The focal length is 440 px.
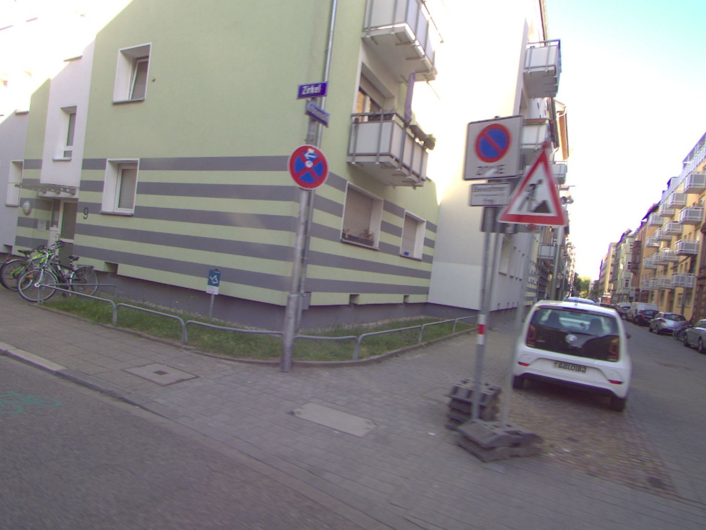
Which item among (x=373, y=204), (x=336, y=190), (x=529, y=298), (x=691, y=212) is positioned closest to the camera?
(x=336, y=190)

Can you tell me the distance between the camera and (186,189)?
32.0 ft

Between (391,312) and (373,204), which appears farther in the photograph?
(391,312)

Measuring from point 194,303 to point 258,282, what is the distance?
2001 millimetres

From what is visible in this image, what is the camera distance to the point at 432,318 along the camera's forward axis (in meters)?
16.5

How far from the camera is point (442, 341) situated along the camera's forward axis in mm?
11022

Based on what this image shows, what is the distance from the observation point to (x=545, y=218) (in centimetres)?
417

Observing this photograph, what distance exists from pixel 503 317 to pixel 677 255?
3008 centimetres

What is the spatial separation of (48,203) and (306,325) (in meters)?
9.25

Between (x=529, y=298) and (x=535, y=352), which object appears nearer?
(x=535, y=352)

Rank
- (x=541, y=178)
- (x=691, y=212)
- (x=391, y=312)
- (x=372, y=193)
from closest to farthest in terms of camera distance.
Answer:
(x=541, y=178)
(x=372, y=193)
(x=391, y=312)
(x=691, y=212)

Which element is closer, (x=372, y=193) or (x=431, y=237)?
(x=372, y=193)

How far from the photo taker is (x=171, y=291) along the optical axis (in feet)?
32.9

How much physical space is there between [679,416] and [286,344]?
21.2ft

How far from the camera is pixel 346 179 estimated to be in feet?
33.1

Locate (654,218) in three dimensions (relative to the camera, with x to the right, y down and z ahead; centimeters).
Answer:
(3886, -577, 5726)

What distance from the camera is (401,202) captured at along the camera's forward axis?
1321 cm

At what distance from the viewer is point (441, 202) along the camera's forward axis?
54.8ft

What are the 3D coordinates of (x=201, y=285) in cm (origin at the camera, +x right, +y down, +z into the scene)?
(-328, 44, 938)

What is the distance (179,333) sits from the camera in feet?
23.8

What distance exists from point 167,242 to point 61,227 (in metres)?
5.18

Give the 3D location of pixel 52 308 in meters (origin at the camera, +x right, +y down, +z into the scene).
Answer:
(-5.88, 0.82, 8.36)

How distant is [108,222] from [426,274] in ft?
34.2
